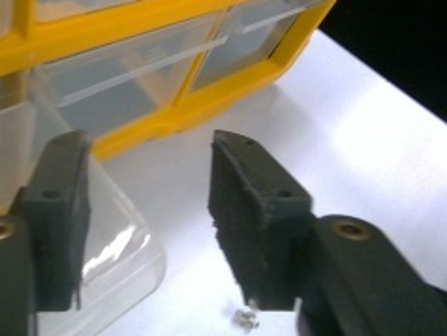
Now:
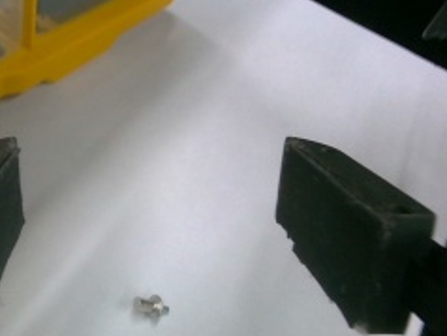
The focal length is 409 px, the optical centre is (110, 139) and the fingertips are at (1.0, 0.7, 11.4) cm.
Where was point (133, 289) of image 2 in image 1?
[234, 303]
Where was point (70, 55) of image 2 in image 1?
[201, 115]
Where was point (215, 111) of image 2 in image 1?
[304, 176]
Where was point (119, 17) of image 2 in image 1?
[240, 89]
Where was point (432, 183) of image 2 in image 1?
out of view
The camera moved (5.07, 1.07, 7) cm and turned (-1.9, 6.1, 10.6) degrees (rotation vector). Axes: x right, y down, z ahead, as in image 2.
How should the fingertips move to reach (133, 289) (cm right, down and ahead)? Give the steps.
Match in image 1: (234, 303)
Lens distortion: small
Corrected for the turn = (234, 303) rotated by (1.9, -6.1, -10.6) degrees = (212, 262)
Parallax in x = 212 - 133 = 79 px
Pixels from centre = 212 - 110 = 102 px
Depth = (focal length * move right - pixels from centre * move ahead) / parallax = (409 * 5.07 - 102 * 7) / 79 = (2073.63 - 714) / 79 = 1359.63 / 79 = 17.2 cm
Right of the camera = (x - centre x) * depth / focal length = (133 - 110) * 17.2 / 409 = 1.0 cm
Down from the camera = (y - centre y) * depth / focal length = (289 - 139) * 17.2 / 409 = 6.3 cm
Offset = (right, down, depth) - fingertips = (1.0, 6.3, 17.2) - (1.0, 0.7, 11.4) = (0.0, 5.6, 5.8) cm
Between the fingers? no
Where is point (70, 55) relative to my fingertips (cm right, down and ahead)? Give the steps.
Match in image 1: (201, 115)
Lens distortion: small
Corrected for the turn = (201, 115) rotated by (1.9, -6.1, -10.6) degrees = (150, 90)
Parallax in x = 150 - 70 = 80 px
Pixels from centre = 150 - 110 = 40 px
Depth = (focal length * move right - pixels from centre * move ahead) / parallax = (409 * 5.07 - 40 * 7) / 80 = (2073.63 - 280) / 80 = 1793.63 / 80 = 22.4 cm
Right of the camera = (x - centre x) * depth / focal length = (70 - 110) * 22.4 / 409 = -2.2 cm
Down from the camera = (y - centre y) * depth / focal length = (55 - 139) * 22.4 / 409 = -4.6 cm
Offset = (right, down, depth) - fingertips = (-2.2, -4.6, 22.4) - (1.0, 0.7, 11.4) = (-3.2, -5.3, 11.0) cm
Between the fingers? no
